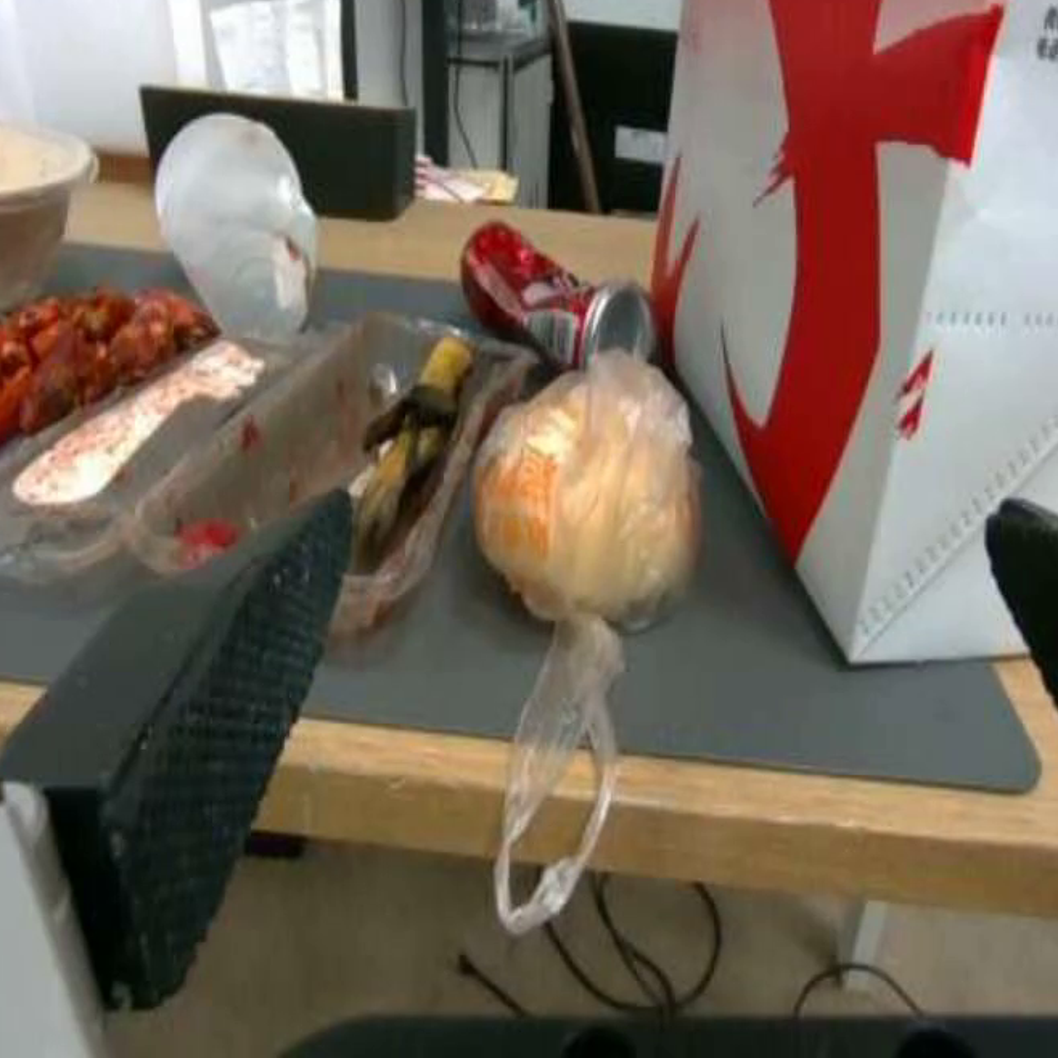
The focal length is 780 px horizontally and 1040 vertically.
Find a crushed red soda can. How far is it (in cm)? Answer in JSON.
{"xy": [553, 303], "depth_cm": 44.1}
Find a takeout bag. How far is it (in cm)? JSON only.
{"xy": [1016, 224], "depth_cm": 22.3}
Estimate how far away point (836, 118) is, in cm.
26.2
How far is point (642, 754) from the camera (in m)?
0.233
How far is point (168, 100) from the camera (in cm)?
70.7
